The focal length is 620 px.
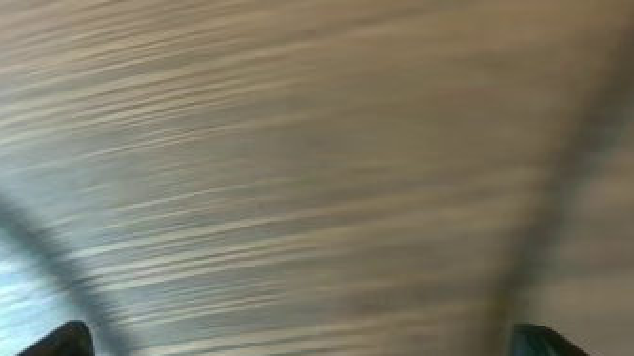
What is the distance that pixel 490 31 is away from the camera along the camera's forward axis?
0.158 meters

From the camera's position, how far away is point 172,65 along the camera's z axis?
6.52 inches

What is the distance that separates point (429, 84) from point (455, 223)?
36 millimetres

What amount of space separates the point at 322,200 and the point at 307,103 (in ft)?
0.084

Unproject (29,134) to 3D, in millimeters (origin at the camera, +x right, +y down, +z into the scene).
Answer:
(-79, -12, 167)

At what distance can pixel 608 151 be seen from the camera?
0.496 feet

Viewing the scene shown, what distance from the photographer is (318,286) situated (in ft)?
0.506

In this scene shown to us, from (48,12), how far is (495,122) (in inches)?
5.00

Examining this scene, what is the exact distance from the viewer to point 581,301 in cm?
14.8

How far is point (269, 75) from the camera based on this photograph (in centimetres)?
16.2

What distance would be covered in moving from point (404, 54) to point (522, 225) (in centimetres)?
5.2

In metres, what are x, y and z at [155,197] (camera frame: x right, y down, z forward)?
(-0.042, 0.005, 0.161)

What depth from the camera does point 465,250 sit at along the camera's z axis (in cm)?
15.2

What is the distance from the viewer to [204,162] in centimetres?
16.1

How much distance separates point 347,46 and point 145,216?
0.226 feet

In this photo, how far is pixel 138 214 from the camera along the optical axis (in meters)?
0.161

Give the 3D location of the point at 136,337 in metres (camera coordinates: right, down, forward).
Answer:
(-0.045, 0.040, 0.157)

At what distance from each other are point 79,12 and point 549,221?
13.8 cm
